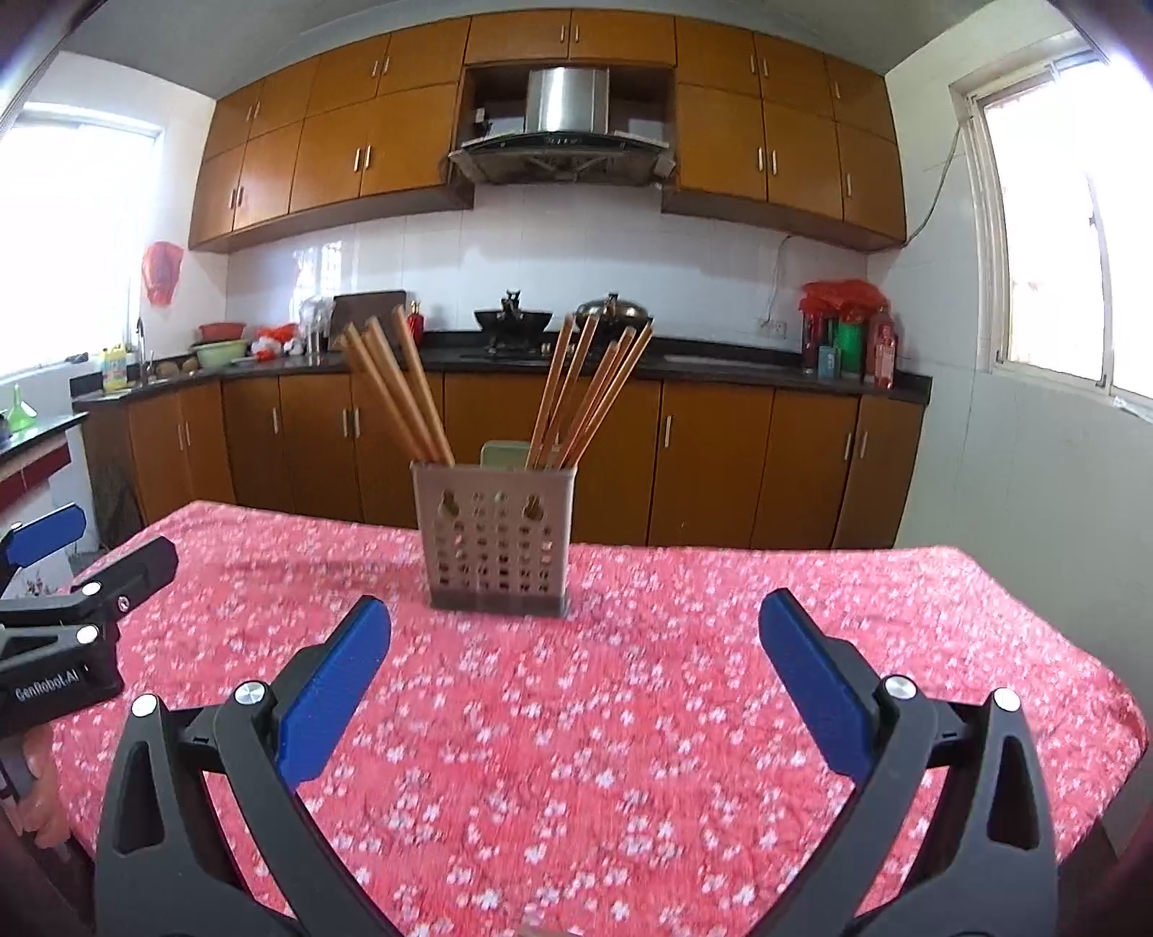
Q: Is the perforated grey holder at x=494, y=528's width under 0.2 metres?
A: Yep.
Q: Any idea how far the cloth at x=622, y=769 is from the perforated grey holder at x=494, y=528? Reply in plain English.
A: Measured in 3D, the distance from the cloth at x=622, y=769 to the perforated grey holder at x=494, y=528 is 0.215 metres.
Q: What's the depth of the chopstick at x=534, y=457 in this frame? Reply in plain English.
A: Looking through the camera, the chopstick at x=534, y=457 is about 0.345 metres away.
